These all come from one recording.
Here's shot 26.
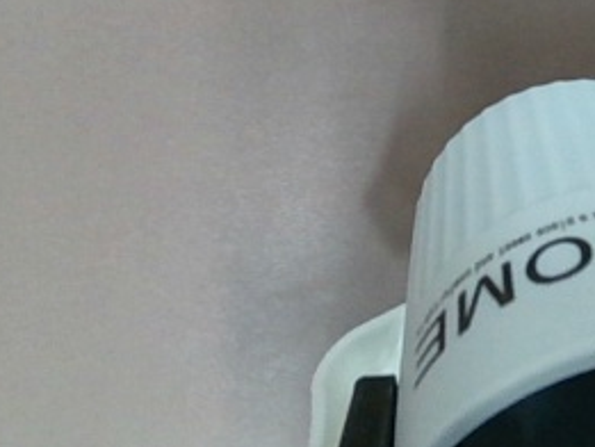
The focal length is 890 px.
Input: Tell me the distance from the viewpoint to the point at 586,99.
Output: 16.7 centimeters.
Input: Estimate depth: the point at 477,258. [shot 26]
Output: 13.4 centimeters.
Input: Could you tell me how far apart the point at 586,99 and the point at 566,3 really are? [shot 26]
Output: 4.4 centimeters.
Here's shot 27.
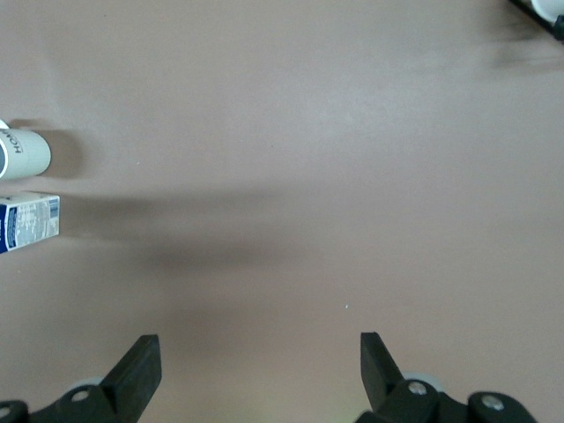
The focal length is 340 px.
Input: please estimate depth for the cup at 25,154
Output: 51.8 centimeters.
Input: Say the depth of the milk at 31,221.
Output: 53.5 centimeters.
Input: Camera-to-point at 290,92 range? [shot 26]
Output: 22.1 centimeters.
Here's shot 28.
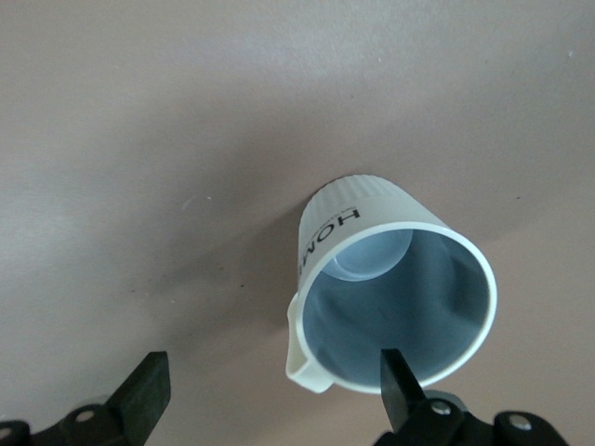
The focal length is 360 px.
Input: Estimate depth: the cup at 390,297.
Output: 21.5 centimeters.
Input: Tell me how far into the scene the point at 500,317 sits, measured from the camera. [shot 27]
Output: 60.7 centimeters.
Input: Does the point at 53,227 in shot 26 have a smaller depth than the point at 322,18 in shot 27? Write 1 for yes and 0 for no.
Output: 1
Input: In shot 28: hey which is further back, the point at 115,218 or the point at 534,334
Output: The point at 534,334.
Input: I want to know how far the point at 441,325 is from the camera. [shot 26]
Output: 13.2 centimeters.
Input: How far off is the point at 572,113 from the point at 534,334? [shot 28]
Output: 15.8 centimeters.
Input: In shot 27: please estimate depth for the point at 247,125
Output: 55.9 centimeters.
